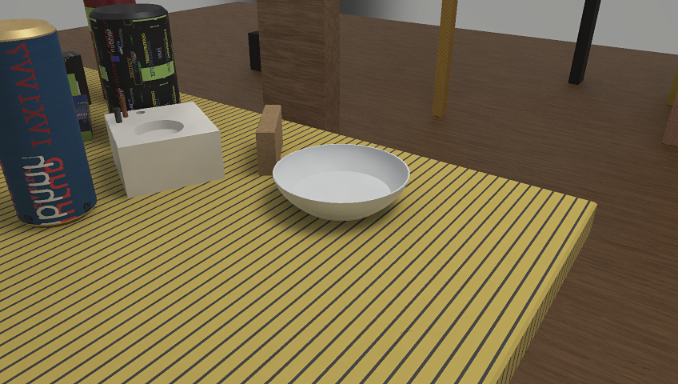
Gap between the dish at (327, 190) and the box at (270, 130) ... 1.7 centimetres
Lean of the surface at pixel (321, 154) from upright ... 28°
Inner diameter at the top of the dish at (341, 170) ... 10.0 centimetres
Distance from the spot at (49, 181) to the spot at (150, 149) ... 7.5 centimetres
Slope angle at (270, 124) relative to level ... 1°
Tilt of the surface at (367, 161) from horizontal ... 55°
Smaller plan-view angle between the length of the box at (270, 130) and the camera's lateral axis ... 89°
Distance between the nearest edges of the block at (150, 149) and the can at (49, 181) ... 2.1 centimetres
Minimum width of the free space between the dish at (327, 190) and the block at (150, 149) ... 5.3 centimetres
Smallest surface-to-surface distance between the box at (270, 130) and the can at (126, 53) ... 8.5 centimetres
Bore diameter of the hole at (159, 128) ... 3.9 centimetres
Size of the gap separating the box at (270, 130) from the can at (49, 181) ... 12.6 centimetres
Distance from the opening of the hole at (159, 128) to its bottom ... 0.8 centimetres
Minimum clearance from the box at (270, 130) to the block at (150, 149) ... 2.8 centimetres
